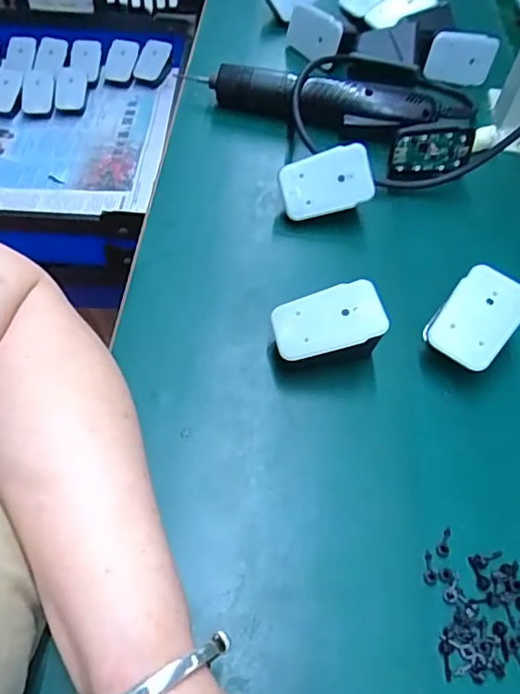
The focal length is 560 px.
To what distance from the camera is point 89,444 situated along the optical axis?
23.4 centimetres

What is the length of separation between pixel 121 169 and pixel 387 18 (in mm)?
379

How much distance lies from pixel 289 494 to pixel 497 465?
131 millimetres

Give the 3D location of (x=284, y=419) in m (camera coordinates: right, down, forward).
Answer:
(0.015, 0.046, 0.350)

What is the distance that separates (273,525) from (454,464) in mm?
120

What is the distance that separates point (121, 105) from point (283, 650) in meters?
0.79

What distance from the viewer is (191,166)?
1.593ft

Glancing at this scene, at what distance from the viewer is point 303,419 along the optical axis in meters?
0.35

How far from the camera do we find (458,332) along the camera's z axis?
1.178 ft

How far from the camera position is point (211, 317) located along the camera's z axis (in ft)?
1.26

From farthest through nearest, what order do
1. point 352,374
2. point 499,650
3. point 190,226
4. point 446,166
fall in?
1. point 446,166
2. point 190,226
3. point 352,374
4. point 499,650

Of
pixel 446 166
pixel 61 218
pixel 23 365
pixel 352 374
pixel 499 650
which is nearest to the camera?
pixel 23 365

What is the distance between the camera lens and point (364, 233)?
433mm

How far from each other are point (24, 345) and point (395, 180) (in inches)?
13.34

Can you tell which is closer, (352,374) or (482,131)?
(352,374)

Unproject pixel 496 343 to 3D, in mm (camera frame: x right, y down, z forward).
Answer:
(150, -2, 352)

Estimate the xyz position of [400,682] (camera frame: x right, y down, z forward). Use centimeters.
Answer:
(6.9, 16.5, 27.4)

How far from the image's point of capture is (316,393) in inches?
14.32

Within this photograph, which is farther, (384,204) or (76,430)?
(384,204)

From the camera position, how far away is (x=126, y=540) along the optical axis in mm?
214

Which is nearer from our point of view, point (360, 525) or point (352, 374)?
point (360, 525)

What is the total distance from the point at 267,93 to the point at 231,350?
0.864 feet

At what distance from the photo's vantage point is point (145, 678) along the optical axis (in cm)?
18.4
